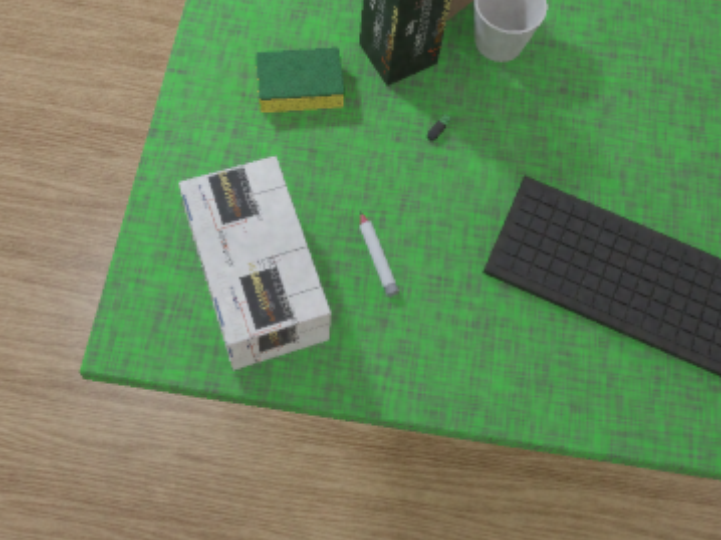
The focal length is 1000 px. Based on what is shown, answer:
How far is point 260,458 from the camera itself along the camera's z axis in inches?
68.75

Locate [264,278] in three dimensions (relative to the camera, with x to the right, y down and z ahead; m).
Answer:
(-0.096, 0.008, 0.997)

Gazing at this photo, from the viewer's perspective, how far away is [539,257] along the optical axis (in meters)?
1.10

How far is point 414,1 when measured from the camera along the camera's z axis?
3.437 feet

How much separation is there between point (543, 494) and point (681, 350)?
74.5cm

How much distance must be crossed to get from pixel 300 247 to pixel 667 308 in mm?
407

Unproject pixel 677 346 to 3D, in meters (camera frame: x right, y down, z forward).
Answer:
(0.341, 0.082, 1.070)

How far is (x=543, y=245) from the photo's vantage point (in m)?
1.10

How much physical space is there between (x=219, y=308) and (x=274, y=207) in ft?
0.39

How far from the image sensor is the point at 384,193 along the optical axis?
113.4 cm

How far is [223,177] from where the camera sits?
3.399 ft

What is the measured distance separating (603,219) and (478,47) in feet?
0.88

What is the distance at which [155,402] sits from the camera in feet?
5.82

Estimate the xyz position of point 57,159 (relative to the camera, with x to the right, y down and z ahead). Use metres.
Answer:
(-0.587, -0.214, 1.938)

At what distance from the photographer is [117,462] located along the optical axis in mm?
1732

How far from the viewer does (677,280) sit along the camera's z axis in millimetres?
1095
